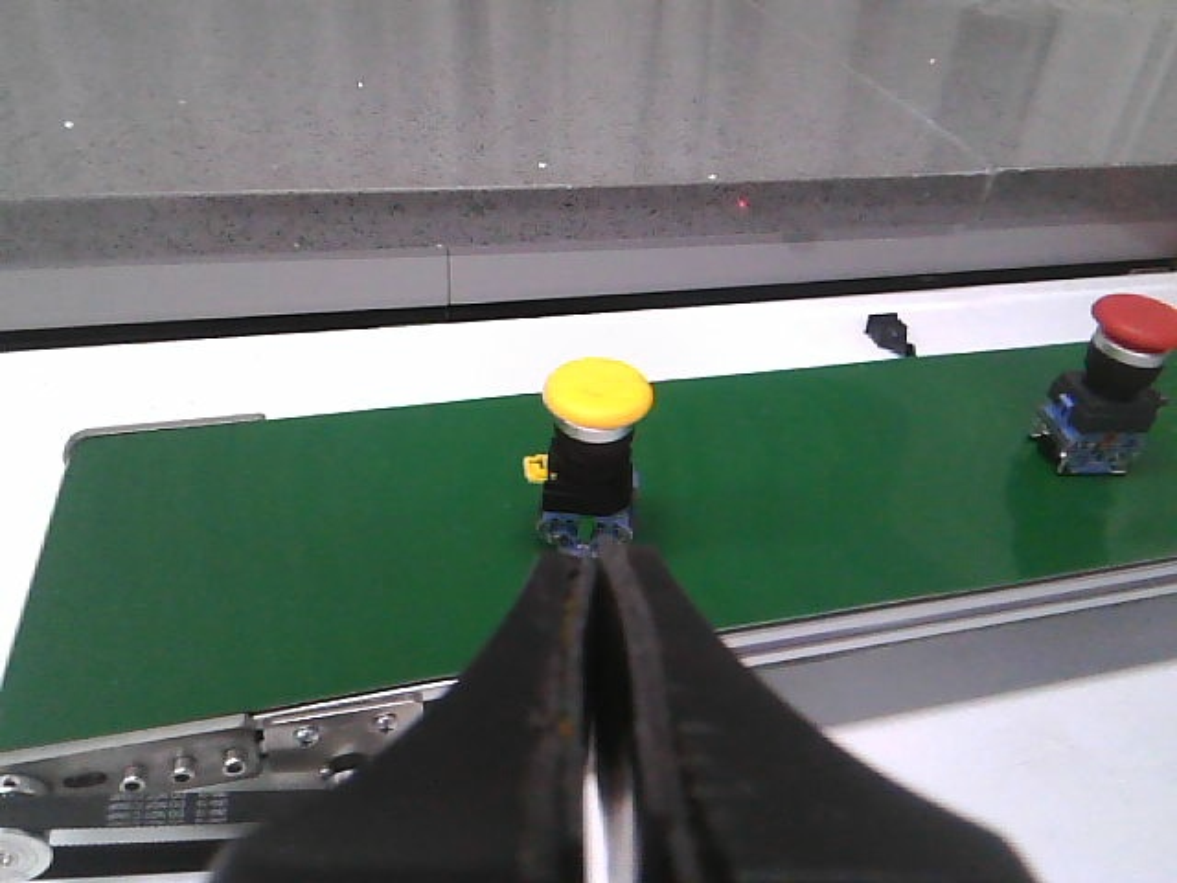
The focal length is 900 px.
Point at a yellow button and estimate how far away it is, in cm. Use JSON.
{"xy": [594, 394], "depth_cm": 31.1}
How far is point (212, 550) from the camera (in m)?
0.34
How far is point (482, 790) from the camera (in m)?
0.06
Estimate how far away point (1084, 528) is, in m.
0.38
